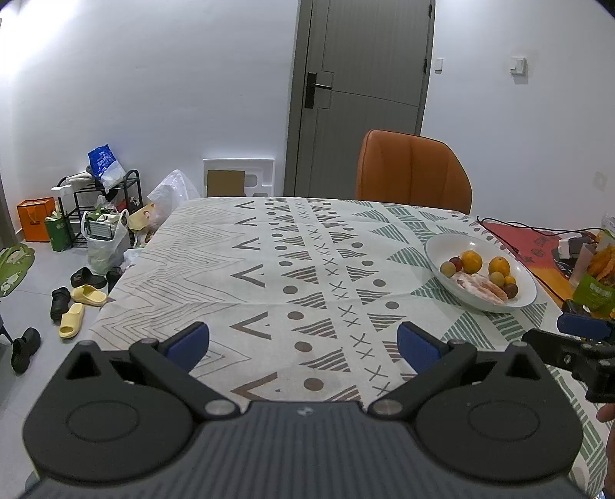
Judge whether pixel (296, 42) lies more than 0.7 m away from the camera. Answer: Yes.
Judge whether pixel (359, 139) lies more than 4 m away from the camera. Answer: No.
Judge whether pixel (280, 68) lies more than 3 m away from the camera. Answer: No.
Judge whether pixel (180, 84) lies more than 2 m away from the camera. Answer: No.
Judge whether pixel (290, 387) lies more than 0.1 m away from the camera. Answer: Yes.
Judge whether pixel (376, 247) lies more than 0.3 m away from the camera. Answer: Yes.
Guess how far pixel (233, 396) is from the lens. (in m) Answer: About 0.22 m.
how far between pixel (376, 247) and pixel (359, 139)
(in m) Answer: About 1.46 m.
